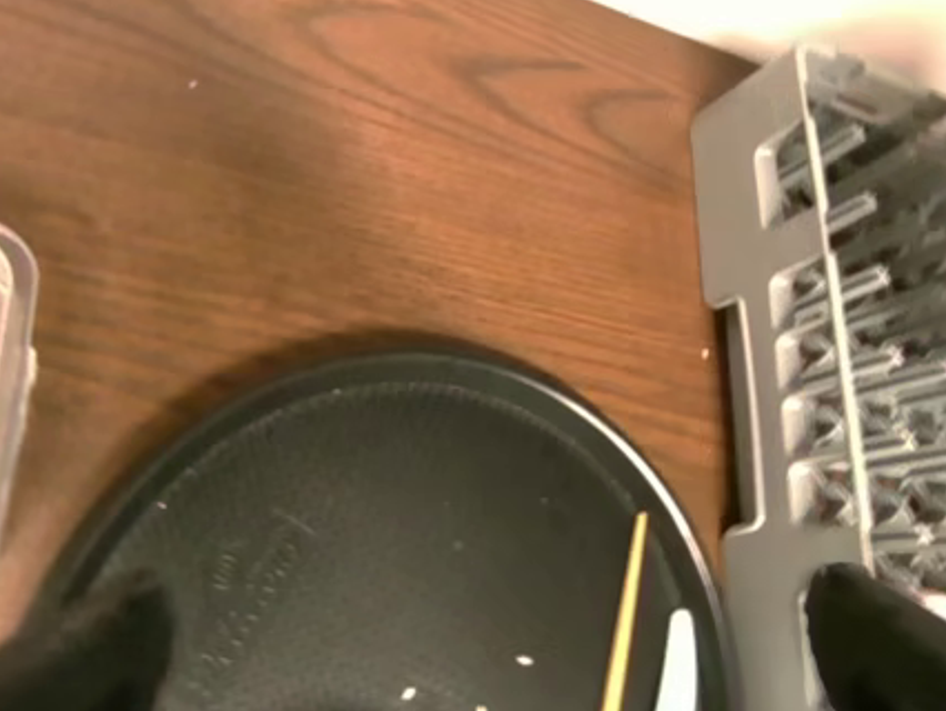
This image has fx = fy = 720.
### How far to go forward till I'm level with the round tray at [376, 527]?
Roughly 215 mm.

### How much do the fingers need to go left or right to get in line with the chopstick?
Probably 65 mm to the right.

### I need the approach-axis distance from the fingertips to the chopstick.
Roughly 193 mm ahead of the tips.

### Should the hand be moved left or right to match up with the round tray at [376, 527]?
For the round tray at [376, 527], it's left.

